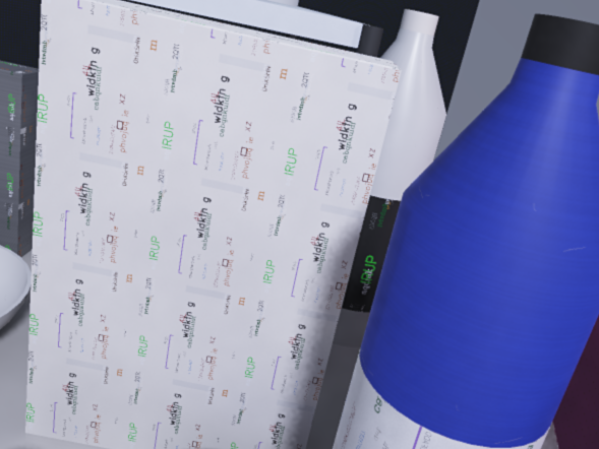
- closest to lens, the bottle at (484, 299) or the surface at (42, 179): the bottle at (484, 299)
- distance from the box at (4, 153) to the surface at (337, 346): 0.363 metres
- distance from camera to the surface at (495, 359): 0.201 metres
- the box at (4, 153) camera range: 0.539 metres
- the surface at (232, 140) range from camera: 0.300 metres
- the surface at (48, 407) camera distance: 0.371 metres
